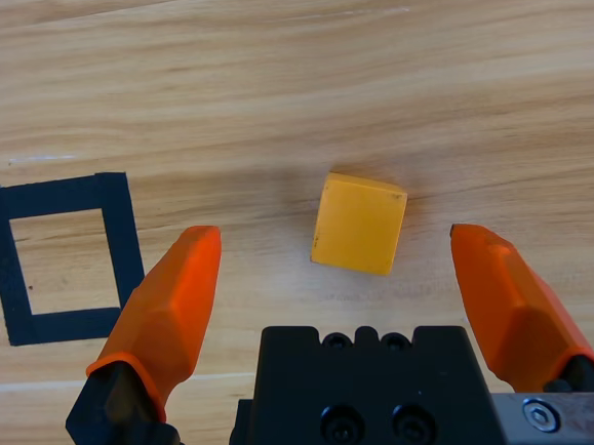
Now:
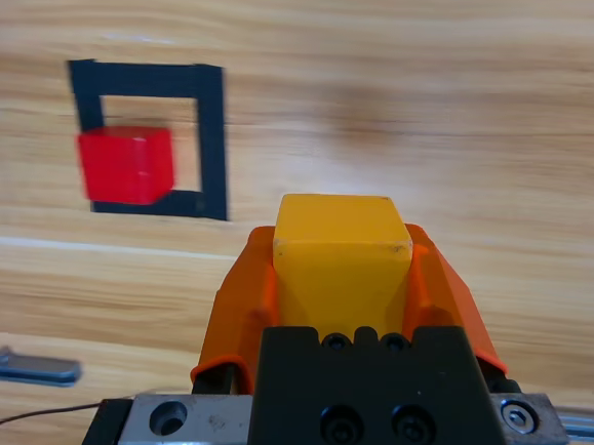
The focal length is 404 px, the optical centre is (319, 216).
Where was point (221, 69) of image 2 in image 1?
[125, 174]
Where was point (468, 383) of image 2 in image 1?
on the gripper
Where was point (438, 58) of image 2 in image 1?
[344, 127]
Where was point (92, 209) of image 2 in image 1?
[11, 343]
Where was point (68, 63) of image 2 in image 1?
out of view
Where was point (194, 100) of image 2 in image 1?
[100, 211]
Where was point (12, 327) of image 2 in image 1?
out of view
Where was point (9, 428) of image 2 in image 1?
out of view
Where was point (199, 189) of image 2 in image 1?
[117, 304]
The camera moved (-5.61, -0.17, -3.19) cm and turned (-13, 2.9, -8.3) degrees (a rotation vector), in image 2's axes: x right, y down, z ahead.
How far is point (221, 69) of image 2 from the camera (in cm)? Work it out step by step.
In image 1: (125, 174)
Lens distortion: small
Without the rotation = (125, 174) rotated by (13, -2.9, 8.3) degrees = (102, 43)
Shift in x = 102 - 221 = -119 px
Pixels from centre = 102 - 319 = -217 px
Depth = (focal length * move right - pixels from centre * move ahead) / shift = (404 * (-5.61) - (-217) * (-3.19)) / (-119) = (-2266.44 - 692.23) / (-119) = -2958.67 / (-119) = 24.9 cm
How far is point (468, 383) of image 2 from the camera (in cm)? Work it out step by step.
In image 1: it moves with the camera, so can't triangulate
Depth by eye ~ 7.1 cm
